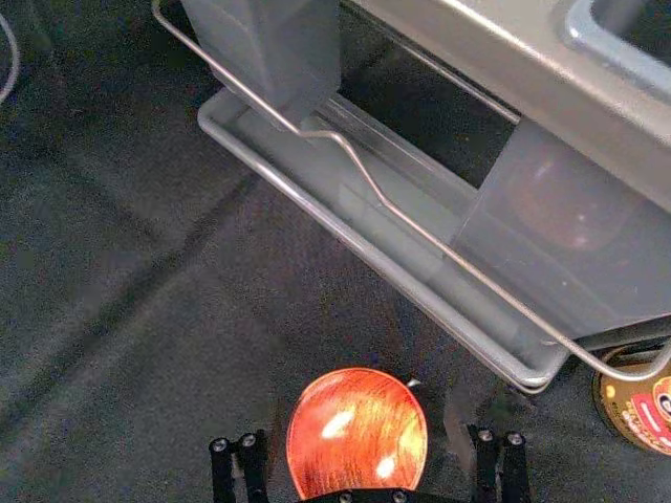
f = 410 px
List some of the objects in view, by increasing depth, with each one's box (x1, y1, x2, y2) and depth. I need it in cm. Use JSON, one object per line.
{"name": "translucent plastic container", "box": [453, 121, 671, 338], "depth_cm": 11.1}
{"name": "translucent plastic container", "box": [182, 0, 341, 123], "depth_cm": 16.2}
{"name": "clear plastic tray", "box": [199, 90, 568, 392], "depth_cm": 23.5}
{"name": "metal dish rack", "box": [152, 0, 671, 394], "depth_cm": 24.4}

